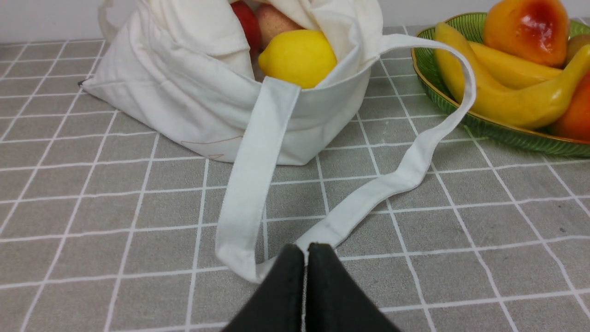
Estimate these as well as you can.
- Is the spot at column 232, row 115 in front of the spot at column 557, row 318, as seen from the camera? (yes/no)
- No.
- distance camera the spot at column 193, row 135
Tell me briefly.
- Approximately 35.0 centimeters.
- Compare the depth of the spot at column 492, row 88 and the spot at column 168, row 317; which is closer to the camera? Tell me briefly.
- That's the spot at column 168, row 317.
- the depth at the spot at column 201, row 172? Tell me briefly.
- The spot at column 201, row 172 sits about 34.8 centimeters away.
- The spot at column 401, row 229 — depth? Tell me briefly.
- Close to 30.3 centimeters.
- Measure the spot at column 557, row 318 to the spot at column 401, row 229, straight line. Tell me briefly.
- Best guess: 10.7 centimeters.
